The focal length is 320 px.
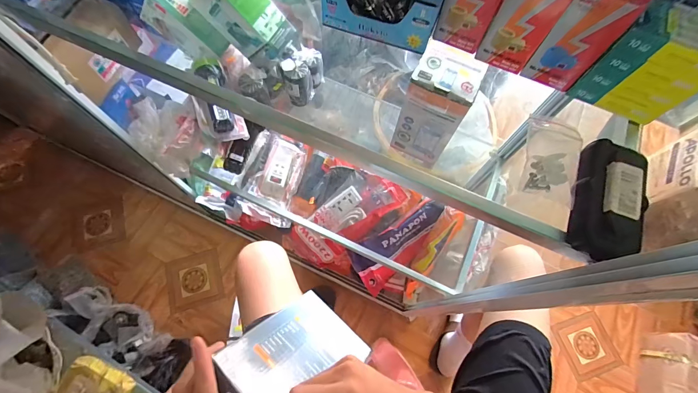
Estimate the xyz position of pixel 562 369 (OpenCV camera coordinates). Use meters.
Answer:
(0.646, 0.523, 0.971)

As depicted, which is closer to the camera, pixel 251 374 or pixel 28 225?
pixel 251 374

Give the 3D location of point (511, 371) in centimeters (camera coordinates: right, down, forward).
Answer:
(24.9, 26.8, 49.2)

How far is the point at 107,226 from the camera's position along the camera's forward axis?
42.53 inches

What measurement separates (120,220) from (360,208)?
834mm

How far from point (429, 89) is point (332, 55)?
735mm

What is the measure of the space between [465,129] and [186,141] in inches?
28.36

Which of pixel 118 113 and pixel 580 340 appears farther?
pixel 580 340

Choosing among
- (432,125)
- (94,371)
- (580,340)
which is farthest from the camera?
(580,340)

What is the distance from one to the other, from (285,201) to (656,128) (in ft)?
4.62

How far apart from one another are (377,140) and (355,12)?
2.252 ft

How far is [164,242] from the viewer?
3.557 feet

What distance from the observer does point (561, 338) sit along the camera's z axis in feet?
3.21

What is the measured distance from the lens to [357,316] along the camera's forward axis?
0.99 m

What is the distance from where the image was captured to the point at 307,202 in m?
0.92

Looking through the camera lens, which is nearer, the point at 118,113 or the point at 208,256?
the point at 118,113

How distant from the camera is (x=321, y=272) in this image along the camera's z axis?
965 millimetres

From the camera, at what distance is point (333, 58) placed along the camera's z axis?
3.764 feet

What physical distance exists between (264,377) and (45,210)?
1.32m

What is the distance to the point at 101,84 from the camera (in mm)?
717

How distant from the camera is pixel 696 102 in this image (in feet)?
3.69

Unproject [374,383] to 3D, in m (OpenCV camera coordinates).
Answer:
(0.022, 0.159, 0.274)

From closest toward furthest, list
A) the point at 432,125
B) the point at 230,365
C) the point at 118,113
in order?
1. the point at 230,365
2. the point at 432,125
3. the point at 118,113
